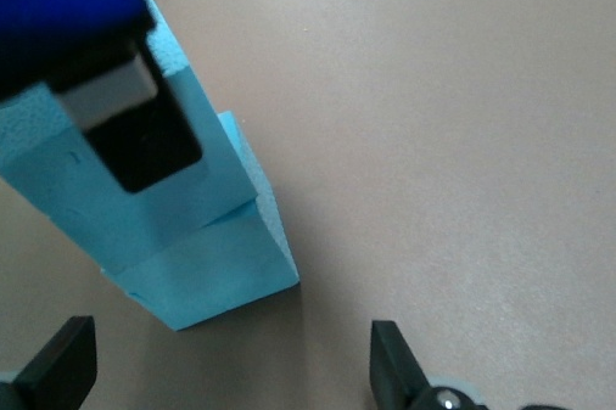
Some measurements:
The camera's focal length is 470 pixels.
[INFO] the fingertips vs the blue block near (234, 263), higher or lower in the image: lower
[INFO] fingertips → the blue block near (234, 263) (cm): 3.1
